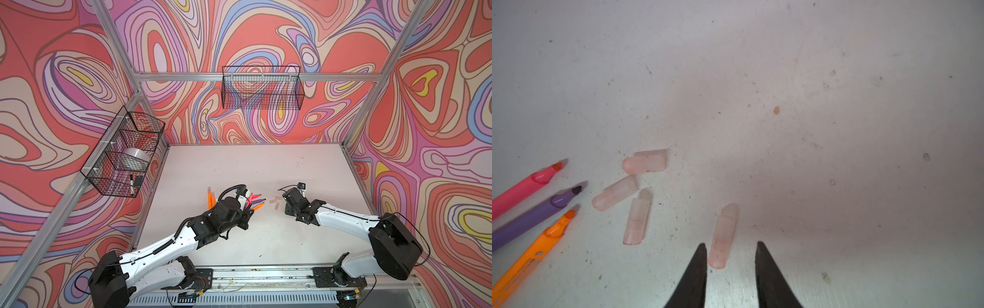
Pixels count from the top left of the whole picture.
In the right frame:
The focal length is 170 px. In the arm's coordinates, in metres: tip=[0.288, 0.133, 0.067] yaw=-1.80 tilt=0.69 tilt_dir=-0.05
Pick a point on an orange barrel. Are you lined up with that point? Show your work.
Orange barrel: at (524, 264)
Spot straight below the gripper: (735, 230)
Gap right in the picture ≈ -0.190 m
Gap up in the picture ≈ -0.028 m
Picture right, in the arm's axes = (cos(yaw), sin(yaw)) = (cos(-1.80), sin(-1.80)) = (-0.227, -0.974)
Picture up, in the arm's axes = (-sin(yaw), cos(yaw)) = (0.974, -0.227)
Move = gap right × picture right + gap up × picture up = -0.190 × (-0.227, -0.974) + (-0.028) × (0.974, -0.227) = (0.016, 0.191) m
New position = tip + move = (0.288, 0.133) + (0.016, 0.191) = (0.304, 0.324) m
Distance to move = √(0.016² + 0.191²) = 0.192 m
Lined up (within 0.02 m)? 0.192 ≥ 0.02, so no
